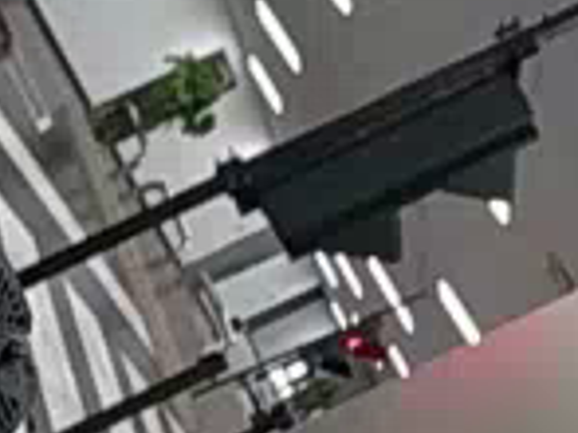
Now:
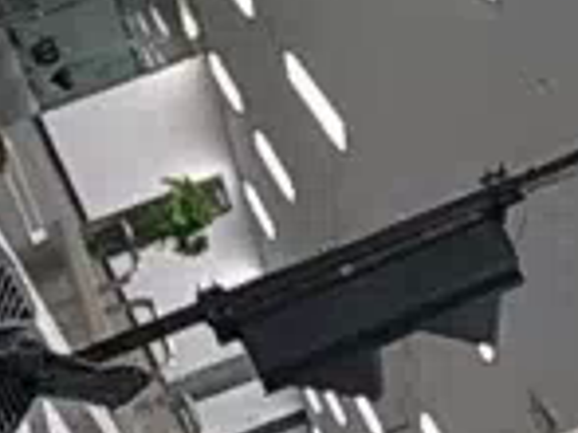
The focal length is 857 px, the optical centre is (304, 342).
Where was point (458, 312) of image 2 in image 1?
[473, 171]
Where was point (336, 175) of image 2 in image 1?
[342, 40]
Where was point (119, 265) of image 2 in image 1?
[127, 150]
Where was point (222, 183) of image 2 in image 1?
[225, 57]
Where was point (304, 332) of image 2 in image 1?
[325, 197]
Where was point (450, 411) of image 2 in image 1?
[467, 276]
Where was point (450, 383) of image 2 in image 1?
[466, 248]
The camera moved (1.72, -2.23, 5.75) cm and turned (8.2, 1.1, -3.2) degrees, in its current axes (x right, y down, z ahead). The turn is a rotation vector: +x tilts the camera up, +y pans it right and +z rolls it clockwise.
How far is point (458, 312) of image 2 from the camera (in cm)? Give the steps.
In image 1: (473, 171)
Lens distortion: small
Without the rotation = (473, 171) rotated by (-8.2, -1.1, 3.2) degrees = (459, 305)
Parallax in y = 305 - 312 = -7 px, too small to triangulate
Estimated depth ~ 216.0 cm
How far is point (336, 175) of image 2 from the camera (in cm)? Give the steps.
In image 1: (342, 40)
Lens distortion: small
Without the rotation = (342, 40) rotated by (-8.2, -1.1, 3.2) degrees = (337, 174)
Parallax in x = 337 - 336 = 1 px, too small to triangulate
Estimated depth ~ 722.8 cm
